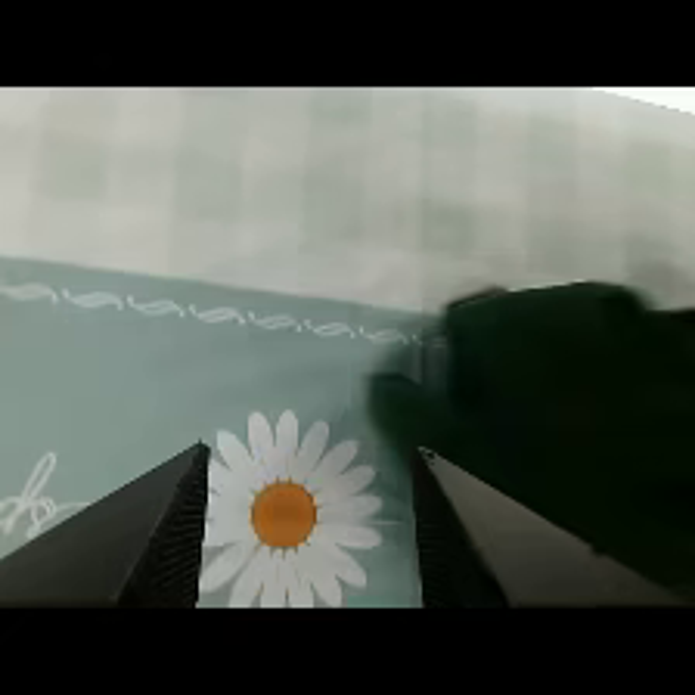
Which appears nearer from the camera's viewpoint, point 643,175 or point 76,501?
point 76,501

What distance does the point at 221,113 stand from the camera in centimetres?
45.6

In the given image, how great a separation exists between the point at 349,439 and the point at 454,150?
20.9 centimetres

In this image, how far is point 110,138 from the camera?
434 millimetres

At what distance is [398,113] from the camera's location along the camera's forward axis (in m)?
0.492

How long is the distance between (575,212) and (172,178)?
27.5 cm

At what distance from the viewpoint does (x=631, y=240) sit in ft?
1.723

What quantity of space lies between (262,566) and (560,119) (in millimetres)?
367

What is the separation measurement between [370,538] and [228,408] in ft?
0.368

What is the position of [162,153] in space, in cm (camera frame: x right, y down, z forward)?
(-9.5, -12.2, 44.1)

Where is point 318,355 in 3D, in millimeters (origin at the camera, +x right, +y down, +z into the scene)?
(-4, -3, 444)

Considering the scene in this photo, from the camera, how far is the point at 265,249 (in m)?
0.447

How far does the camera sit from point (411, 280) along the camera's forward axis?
0.471 m

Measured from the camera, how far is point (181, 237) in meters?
0.434

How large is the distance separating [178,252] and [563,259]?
0.258 meters

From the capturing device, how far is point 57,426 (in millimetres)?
395

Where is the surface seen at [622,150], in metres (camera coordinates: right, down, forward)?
(0.215, -0.151, 0.538)

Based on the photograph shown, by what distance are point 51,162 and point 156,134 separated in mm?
63

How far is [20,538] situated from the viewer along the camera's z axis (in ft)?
1.252
